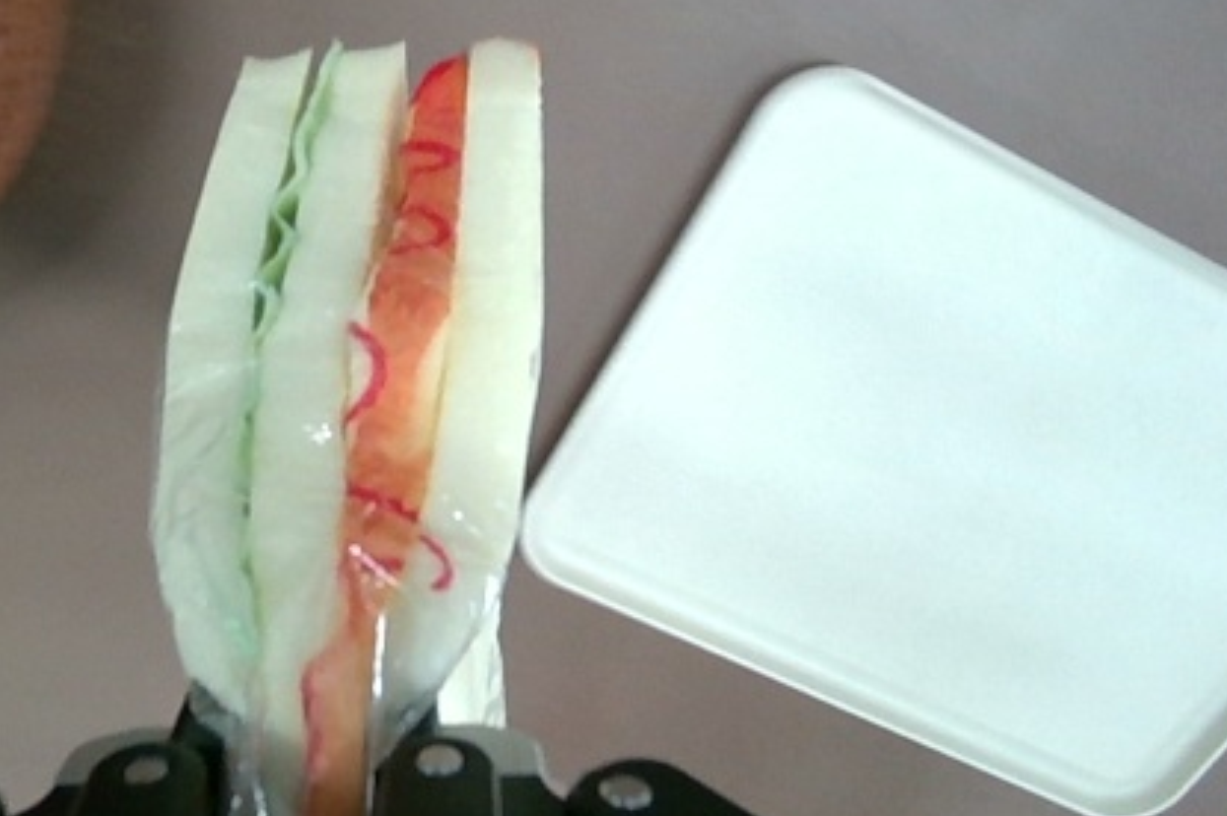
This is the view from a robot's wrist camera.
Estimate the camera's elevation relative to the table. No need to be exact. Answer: It's 47 centimeters up.
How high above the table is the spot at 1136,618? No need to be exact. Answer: Its height is 0 centimeters.
